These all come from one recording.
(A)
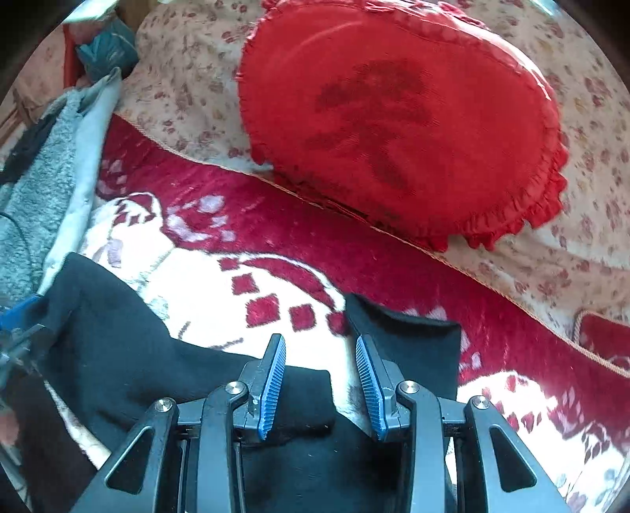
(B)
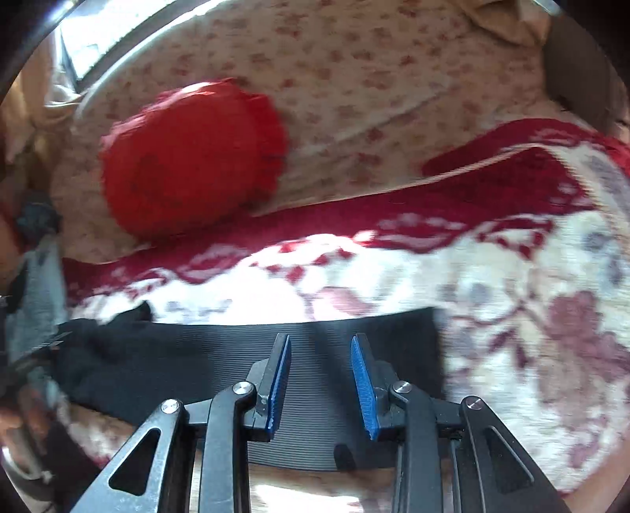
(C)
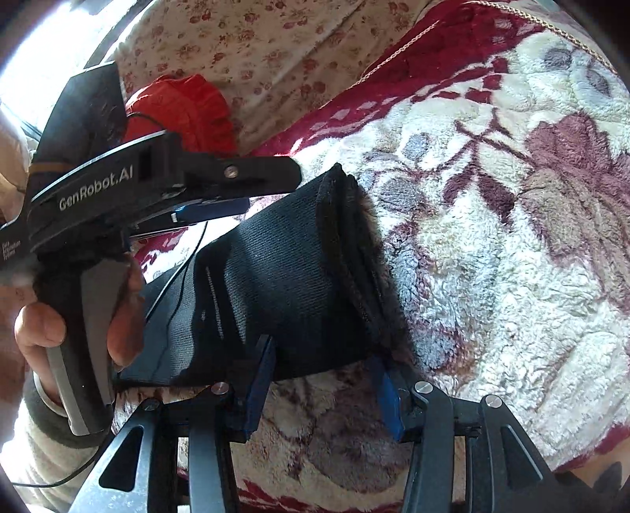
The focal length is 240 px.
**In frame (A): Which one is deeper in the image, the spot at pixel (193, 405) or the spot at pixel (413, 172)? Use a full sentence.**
In terms of distance to the camera, between the spot at pixel (413, 172) and the spot at pixel (193, 405) the larger belongs to the spot at pixel (413, 172).

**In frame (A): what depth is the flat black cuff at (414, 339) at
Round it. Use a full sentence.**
The flat black cuff at (414, 339) lies at roughly 18 cm from the camera.

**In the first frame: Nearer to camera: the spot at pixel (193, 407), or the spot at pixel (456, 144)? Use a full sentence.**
When the spot at pixel (193, 407) and the spot at pixel (456, 144) are compared by distance to the camera, the closer is the spot at pixel (193, 407).

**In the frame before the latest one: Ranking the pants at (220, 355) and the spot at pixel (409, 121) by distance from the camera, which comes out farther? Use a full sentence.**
From the camera's viewpoint, the farther of the pants at (220, 355) and the spot at pixel (409, 121) is the spot at pixel (409, 121).

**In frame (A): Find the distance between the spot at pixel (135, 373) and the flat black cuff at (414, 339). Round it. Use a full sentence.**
The straight-line distance between the spot at pixel (135, 373) and the flat black cuff at (414, 339) is 21 cm.

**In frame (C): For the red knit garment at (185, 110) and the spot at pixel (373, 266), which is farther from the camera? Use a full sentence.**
Comparing how far the red knit garment at (185, 110) and the spot at pixel (373, 266) are from the camera, the farther is the red knit garment at (185, 110).

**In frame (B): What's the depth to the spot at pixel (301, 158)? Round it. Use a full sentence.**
Along the camera's viewing axis, the spot at pixel (301, 158) is 40 cm out.

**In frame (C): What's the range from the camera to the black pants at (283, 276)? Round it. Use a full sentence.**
The range from the camera to the black pants at (283, 276) is 13 cm.

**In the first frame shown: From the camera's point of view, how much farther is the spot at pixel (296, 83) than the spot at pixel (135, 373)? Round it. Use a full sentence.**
Along the optical axis, the spot at pixel (296, 83) is offset behind the spot at pixel (135, 373) by 6 cm.

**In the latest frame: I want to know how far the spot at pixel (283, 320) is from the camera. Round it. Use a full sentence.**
The camera sees the spot at pixel (283, 320) at a depth of 12 cm.

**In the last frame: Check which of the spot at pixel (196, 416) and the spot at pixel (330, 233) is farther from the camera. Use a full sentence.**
Between the spot at pixel (196, 416) and the spot at pixel (330, 233), the object deeper in the scene is the spot at pixel (330, 233).

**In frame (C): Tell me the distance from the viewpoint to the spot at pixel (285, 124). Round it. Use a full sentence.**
The spot at pixel (285, 124) lies at roughly 38 cm from the camera.

